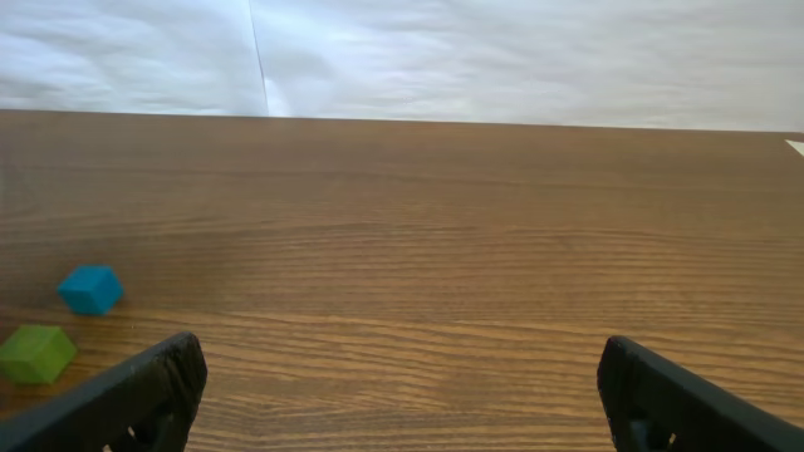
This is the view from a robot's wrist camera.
TCP approach distance the smaller green cube at (38, 352) - 11.3 cm
lateral gap from the fingertips to the smaller green cube at (38, 352) - Left by 23.1 cm
measured fingertip distance to the blue cube at (91, 289) - 30.6 cm
